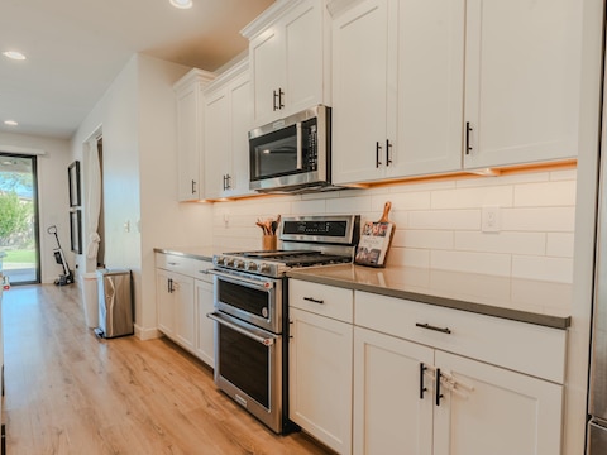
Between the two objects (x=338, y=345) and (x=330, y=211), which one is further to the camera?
(x=330, y=211)

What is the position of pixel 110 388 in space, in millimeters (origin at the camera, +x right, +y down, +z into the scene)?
(-1345, 1123, 2520)

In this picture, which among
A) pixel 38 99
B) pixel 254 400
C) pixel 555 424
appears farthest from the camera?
pixel 38 99

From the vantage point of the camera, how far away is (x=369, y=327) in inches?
59.9

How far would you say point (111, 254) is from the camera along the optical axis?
434 cm

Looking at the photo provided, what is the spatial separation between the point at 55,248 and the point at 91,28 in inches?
207

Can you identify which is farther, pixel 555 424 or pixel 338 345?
pixel 338 345

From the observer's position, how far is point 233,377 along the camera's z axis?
228 centimetres

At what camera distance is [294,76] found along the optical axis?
7.41 feet

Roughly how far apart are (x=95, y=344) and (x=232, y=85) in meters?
2.69

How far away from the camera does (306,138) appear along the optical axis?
212cm

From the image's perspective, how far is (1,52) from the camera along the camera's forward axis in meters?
3.36

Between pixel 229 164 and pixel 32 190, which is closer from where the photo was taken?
pixel 229 164

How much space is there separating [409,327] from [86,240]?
565 cm

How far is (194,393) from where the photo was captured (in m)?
2.45

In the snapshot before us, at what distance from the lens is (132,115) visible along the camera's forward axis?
3.60 meters

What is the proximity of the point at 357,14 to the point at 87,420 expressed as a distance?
8.93 feet

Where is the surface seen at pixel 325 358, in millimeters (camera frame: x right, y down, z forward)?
(103, 619, 1736)

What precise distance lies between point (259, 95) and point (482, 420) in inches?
87.9

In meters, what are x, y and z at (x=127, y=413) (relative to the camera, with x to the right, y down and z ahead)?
(-1.07, 1.13, 2.20)

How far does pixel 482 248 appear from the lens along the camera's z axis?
5.68 ft

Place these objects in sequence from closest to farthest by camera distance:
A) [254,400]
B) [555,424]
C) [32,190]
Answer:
[555,424], [254,400], [32,190]

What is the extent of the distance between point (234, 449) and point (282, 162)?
1.62 meters
